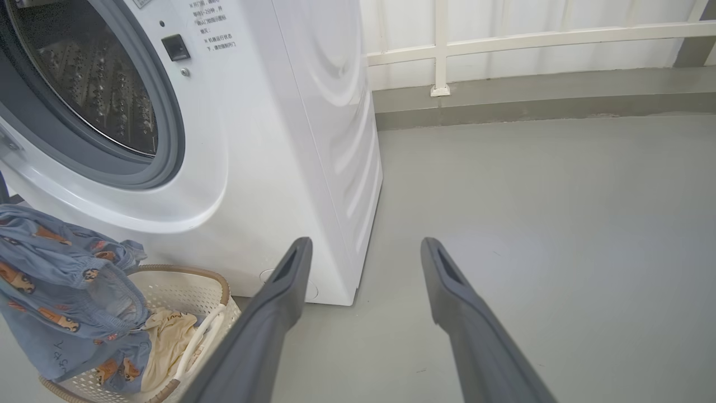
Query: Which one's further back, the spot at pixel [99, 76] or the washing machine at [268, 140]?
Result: spot at pixel [99, 76]
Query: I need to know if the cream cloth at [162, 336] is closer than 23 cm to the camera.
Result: No.
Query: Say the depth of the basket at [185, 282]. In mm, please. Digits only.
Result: 502
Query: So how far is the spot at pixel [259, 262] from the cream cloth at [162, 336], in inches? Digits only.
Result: 9.3
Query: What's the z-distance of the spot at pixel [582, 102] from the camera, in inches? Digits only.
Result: 31.6
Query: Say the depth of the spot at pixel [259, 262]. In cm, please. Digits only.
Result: 43.8
